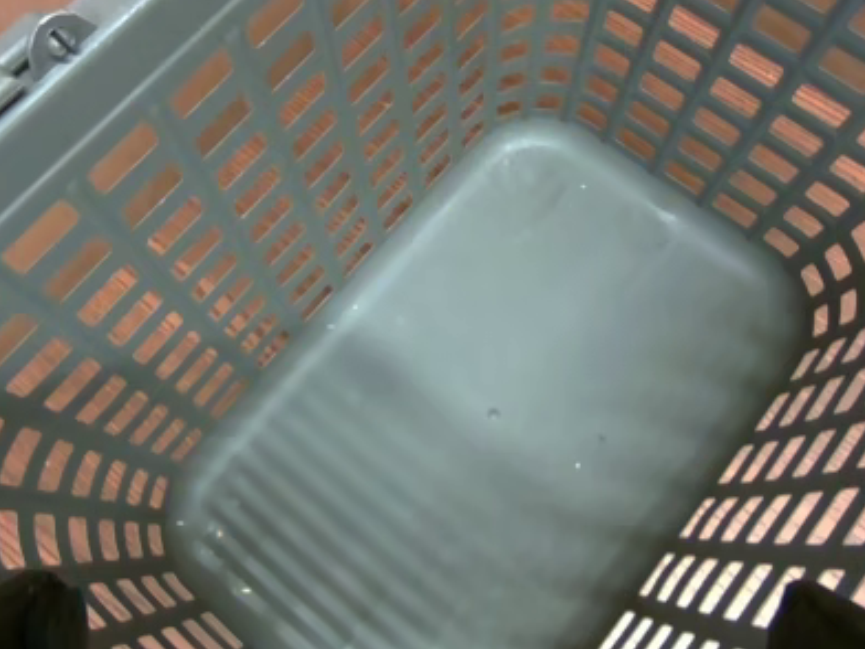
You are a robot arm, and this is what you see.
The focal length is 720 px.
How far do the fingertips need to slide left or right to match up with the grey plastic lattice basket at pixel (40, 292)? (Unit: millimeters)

left: 122

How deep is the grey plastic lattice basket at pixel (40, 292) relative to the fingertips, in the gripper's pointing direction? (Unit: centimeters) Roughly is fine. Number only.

15

